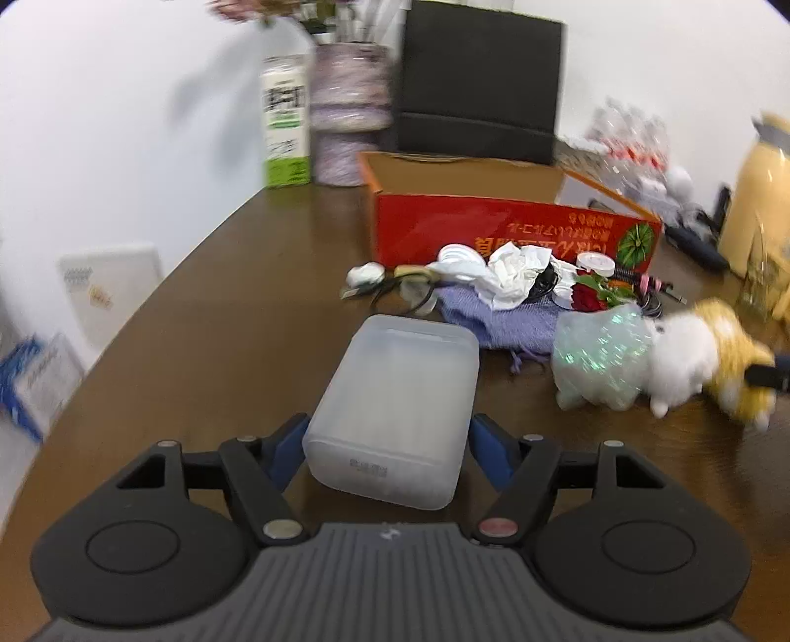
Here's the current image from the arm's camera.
[INFO] width (the translucent white plastic box at (388, 428)): 57 millimetres
[INFO] the translucent white plastic box at (388, 428) depth estimate: 129 millimetres
[INFO] the orange-red cardboard box at (426, 204) distance from lens: 271 millimetres
[INFO] estimated 3D distance, the translucent white plastic box at (388, 428) to the orange-red cardboard box at (426, 204): 196 millimetres
